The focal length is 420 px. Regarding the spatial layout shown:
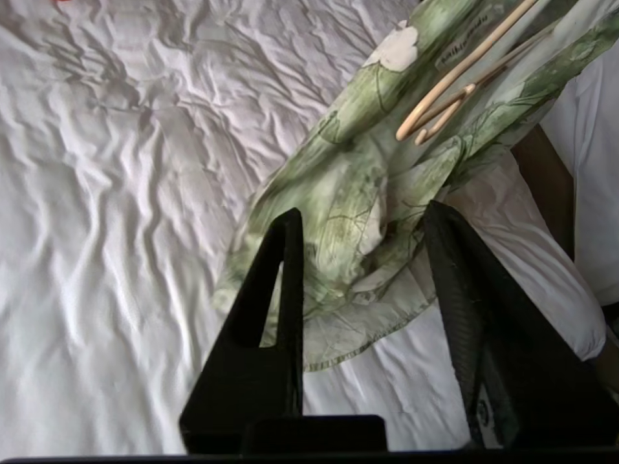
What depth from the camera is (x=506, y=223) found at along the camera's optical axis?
2.599 ft

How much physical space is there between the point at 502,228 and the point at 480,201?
0.07m

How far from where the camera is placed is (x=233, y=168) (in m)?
0.68

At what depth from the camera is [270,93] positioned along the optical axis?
2.483 feet

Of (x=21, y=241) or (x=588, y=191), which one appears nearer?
(x=21, y=241)

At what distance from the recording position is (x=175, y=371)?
0.54 metres

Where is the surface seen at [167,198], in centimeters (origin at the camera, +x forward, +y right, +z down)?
(63.0, -21.1, -5.0)

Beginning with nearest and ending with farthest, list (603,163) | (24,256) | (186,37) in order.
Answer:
1. (24,256)
2. (186,37)
3. (603,163)

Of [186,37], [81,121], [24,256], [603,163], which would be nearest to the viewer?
[24,256]

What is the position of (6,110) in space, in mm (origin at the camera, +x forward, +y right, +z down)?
(608, -429, -172)

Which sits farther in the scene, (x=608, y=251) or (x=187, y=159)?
(x=608, y=251)

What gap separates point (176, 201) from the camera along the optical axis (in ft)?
2.08

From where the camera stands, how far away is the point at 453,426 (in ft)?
2.04

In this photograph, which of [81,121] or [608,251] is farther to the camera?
[608,251]

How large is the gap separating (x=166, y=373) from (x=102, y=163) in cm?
31.7

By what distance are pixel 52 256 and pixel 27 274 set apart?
0.03 m

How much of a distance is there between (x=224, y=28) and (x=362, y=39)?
28.5cm

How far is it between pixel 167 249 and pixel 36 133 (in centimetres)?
25.1

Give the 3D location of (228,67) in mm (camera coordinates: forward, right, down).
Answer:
(750, -144, -293)

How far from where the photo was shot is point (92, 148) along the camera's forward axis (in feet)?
2.04

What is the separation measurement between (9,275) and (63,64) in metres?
0.34

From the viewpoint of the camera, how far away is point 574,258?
4.265ft

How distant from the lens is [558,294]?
2.506ft
